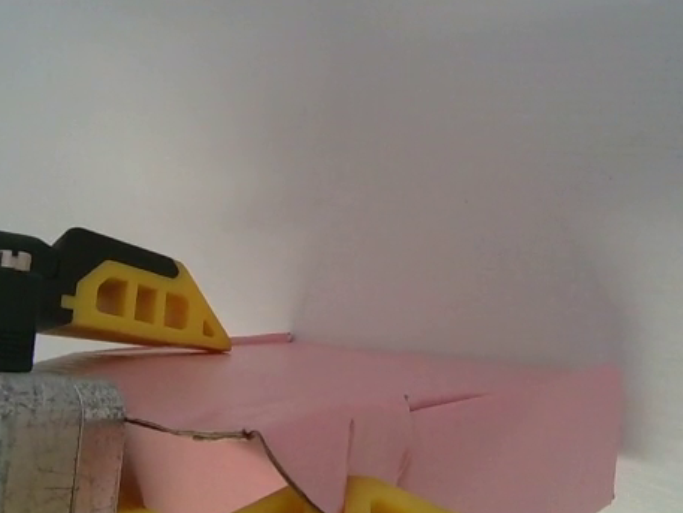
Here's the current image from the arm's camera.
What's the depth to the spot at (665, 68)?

Depth: 0.180 meters.

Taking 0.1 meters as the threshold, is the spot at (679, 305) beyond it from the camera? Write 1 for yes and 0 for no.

1

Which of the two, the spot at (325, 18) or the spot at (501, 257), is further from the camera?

The spot at (325, 18).

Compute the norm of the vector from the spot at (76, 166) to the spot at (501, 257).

The distance is about 0.316 meters.

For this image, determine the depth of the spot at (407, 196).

0.234 meters from the camera.

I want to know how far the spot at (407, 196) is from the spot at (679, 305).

About 0.103 meters, straight-line.

